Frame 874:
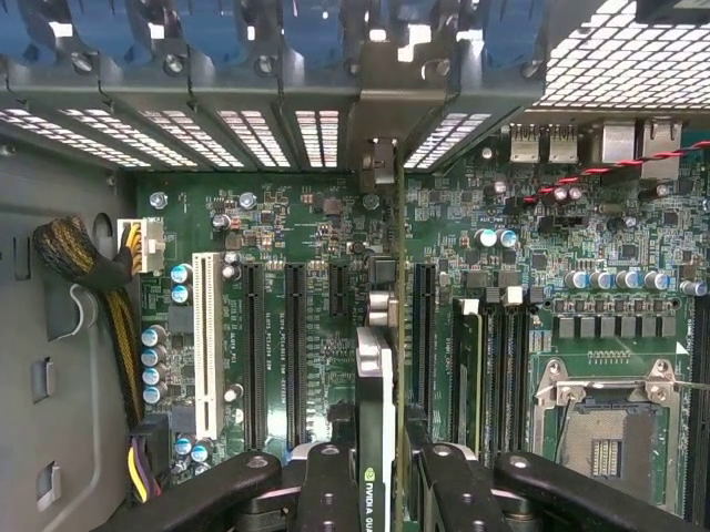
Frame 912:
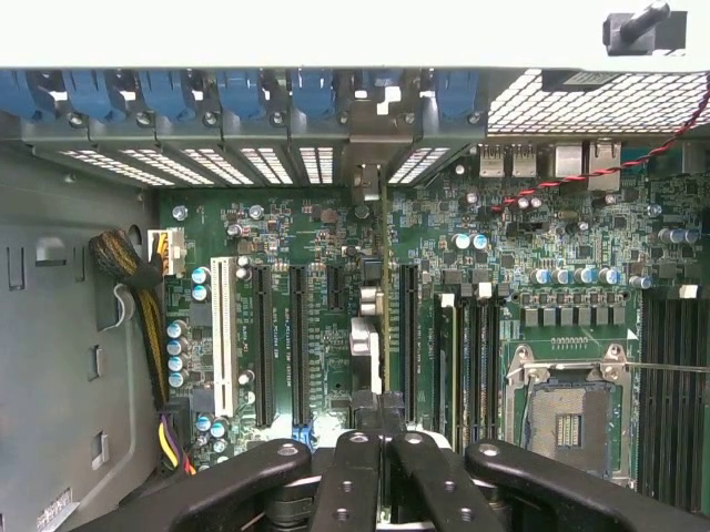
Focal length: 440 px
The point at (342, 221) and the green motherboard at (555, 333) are 14.0 cm apart.
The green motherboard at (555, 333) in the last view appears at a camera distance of 25.3 cm.
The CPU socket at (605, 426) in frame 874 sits 21.8 cm from the camera.
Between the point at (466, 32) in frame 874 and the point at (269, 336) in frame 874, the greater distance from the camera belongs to the point at (269, 336) in frame 874.
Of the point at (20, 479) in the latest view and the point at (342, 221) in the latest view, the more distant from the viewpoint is the point at (342, 221) in the latest view.
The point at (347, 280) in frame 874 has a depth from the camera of 20.9 cm.
